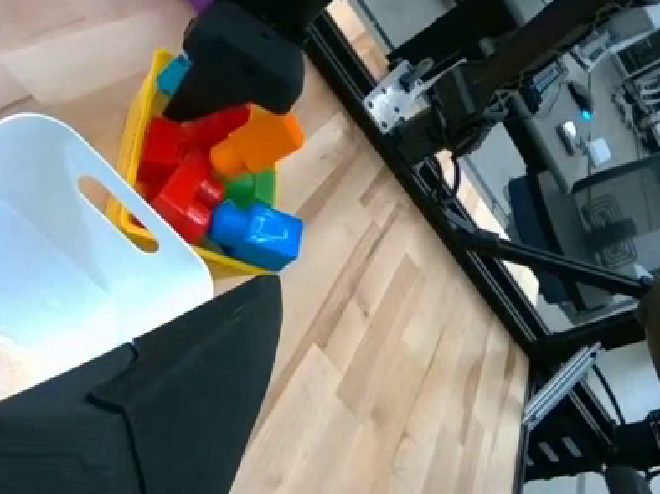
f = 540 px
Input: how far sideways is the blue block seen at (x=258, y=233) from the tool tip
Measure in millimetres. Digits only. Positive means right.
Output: -112
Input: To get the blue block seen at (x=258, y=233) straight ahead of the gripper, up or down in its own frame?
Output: down
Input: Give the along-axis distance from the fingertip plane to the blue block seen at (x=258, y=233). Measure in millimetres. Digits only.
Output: 229
